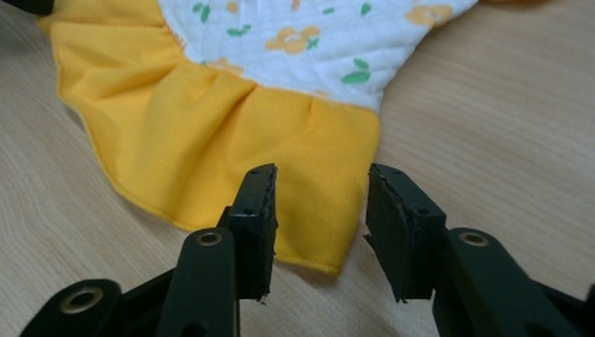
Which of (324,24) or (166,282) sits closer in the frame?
(166,282)

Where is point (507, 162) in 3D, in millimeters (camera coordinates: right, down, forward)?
(93, -3, 134)

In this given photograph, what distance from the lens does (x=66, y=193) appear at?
0.141m

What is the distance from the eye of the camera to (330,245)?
97mm

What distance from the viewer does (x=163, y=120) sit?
5.37 inches

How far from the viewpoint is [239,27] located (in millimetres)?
180

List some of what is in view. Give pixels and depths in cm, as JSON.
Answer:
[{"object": "dress", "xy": [211, 120], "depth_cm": 13.5}]

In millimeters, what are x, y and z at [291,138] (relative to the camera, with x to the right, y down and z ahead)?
(-2, -12, 127)

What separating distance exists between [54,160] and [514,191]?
21.4 cm

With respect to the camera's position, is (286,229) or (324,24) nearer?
(286,229)

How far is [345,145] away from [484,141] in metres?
0.071

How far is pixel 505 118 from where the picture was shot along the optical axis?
146 mm

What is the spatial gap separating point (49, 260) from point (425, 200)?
145mm

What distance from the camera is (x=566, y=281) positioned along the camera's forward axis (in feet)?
0.355

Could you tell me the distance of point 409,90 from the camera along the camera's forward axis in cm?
16.0

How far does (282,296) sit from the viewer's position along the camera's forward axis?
0.365 feet

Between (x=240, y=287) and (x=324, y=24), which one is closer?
(x=240, y=287)

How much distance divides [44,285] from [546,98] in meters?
0.240
